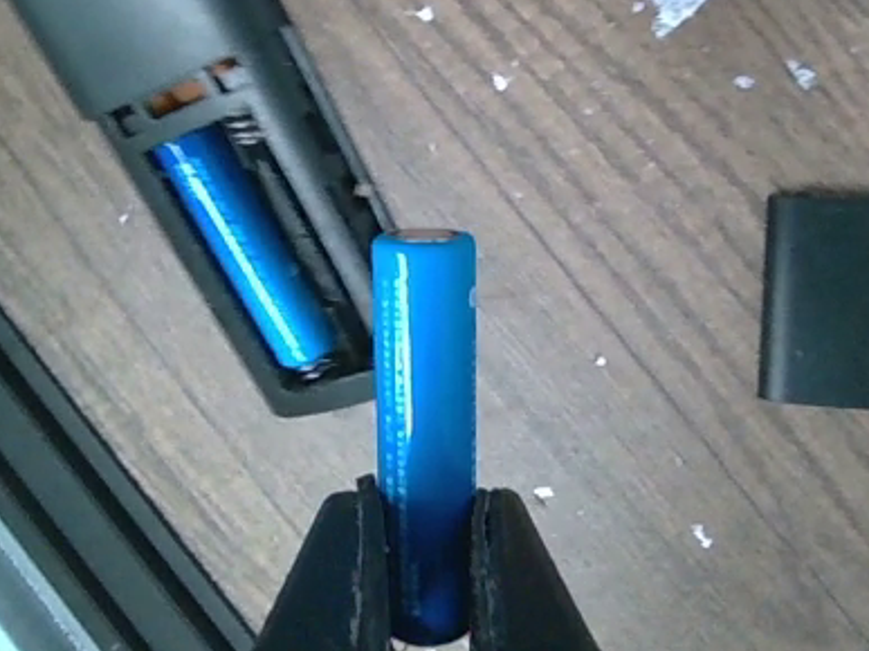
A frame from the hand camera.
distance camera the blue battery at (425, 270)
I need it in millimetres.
83 mm.

